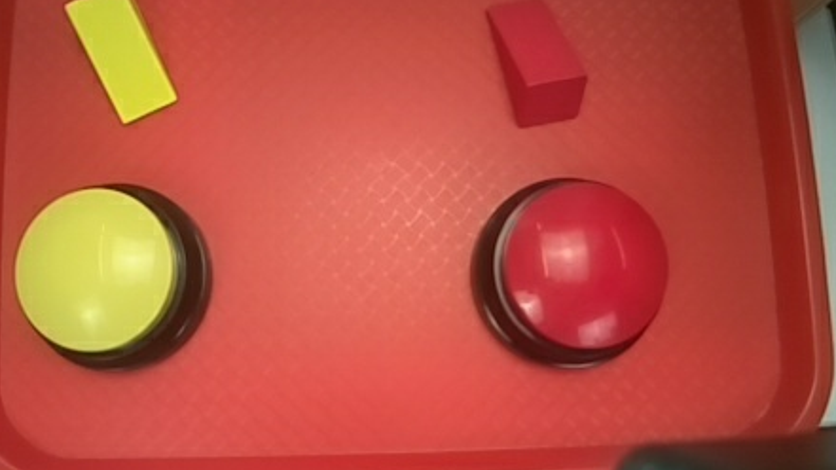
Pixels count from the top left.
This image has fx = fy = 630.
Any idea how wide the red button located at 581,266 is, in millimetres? Around 77 mm, I'd say.
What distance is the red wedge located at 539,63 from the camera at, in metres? 0.288 m, roughly.
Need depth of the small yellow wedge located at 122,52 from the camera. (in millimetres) Close to 291 mm.
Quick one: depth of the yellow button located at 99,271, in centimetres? The yellow button located at 99,271 sits about 26.4 cm away.
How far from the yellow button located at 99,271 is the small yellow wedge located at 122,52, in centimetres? It's about 11.1 cm.
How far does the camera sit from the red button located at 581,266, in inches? Looks like 10.5 in.
